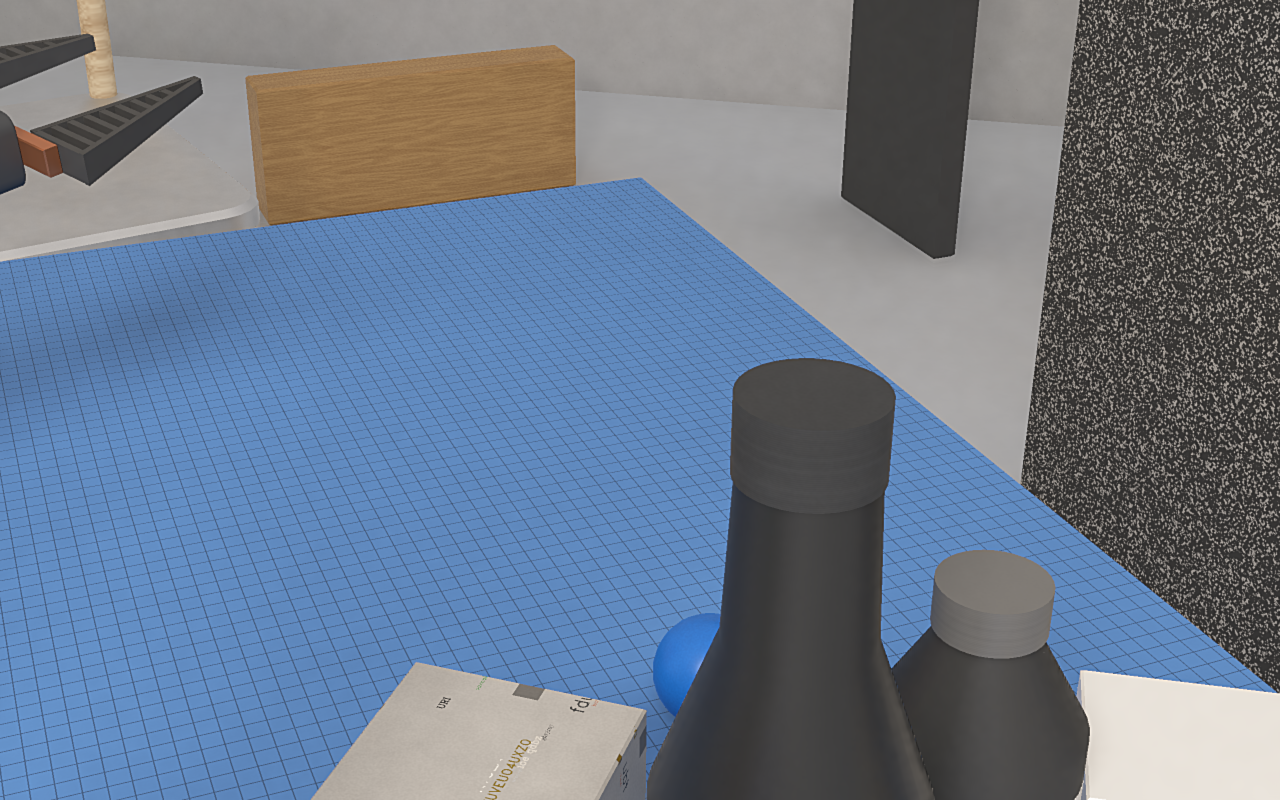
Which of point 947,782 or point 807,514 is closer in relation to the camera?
point 807,514

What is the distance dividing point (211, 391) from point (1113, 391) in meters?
0.684

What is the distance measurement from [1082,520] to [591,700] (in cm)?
87.6

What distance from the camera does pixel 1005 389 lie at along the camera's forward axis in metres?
2.247

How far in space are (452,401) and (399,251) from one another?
0.198 meters

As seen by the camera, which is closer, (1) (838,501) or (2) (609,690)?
(1) (838,501)

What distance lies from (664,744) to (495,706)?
149 millimetres

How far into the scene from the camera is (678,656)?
0.584 m

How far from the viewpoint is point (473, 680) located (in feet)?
1.675

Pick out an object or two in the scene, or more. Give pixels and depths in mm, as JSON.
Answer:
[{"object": "bottle", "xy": [993, 686], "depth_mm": 429}]

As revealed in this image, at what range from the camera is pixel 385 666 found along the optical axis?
633 mm

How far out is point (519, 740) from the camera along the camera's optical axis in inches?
19.11

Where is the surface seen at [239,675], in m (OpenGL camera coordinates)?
(-0.146, -0.100, -0.627)

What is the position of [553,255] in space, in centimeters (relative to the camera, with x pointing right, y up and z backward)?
(-5.0, 8.3, -99.3)

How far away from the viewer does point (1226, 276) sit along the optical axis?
1.111 metres

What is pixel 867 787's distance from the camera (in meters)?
0.334

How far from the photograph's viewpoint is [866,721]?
13.12 inches

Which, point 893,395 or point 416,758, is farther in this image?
point 416,758
